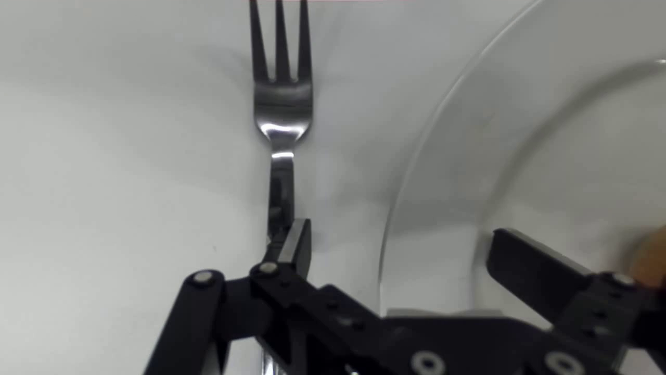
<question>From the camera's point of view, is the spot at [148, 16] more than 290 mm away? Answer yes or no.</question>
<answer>No.</answer>
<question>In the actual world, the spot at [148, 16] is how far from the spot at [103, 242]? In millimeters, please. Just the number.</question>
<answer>101</answer>
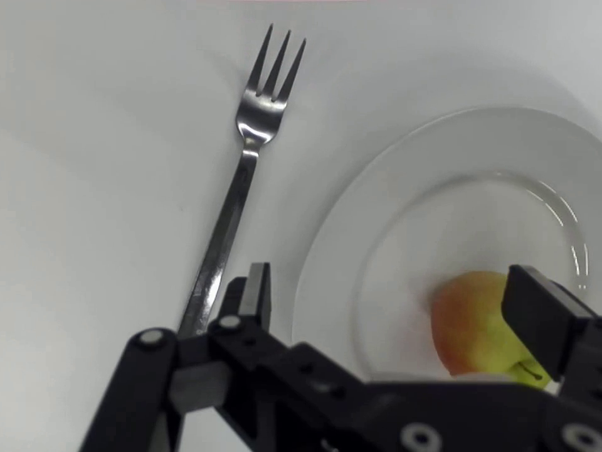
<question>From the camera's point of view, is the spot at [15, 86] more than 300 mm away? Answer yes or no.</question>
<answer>No.</answer>
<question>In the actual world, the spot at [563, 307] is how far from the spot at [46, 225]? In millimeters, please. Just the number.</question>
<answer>242</answer>
